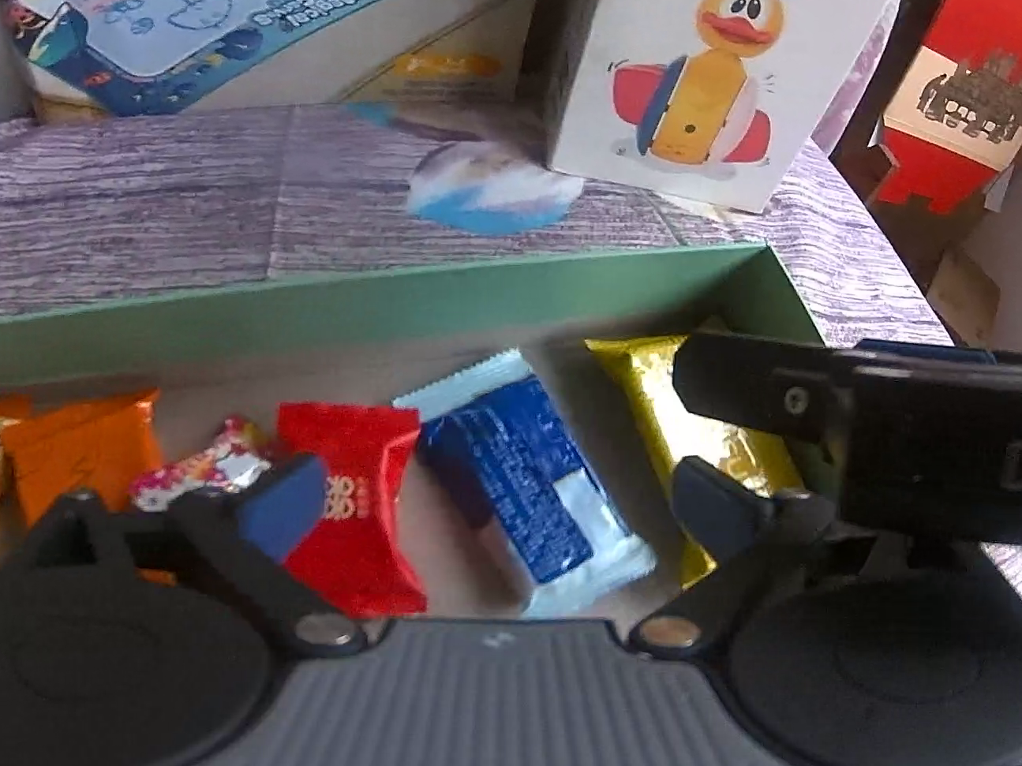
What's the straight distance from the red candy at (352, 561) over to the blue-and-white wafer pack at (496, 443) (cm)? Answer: 6.3 cm
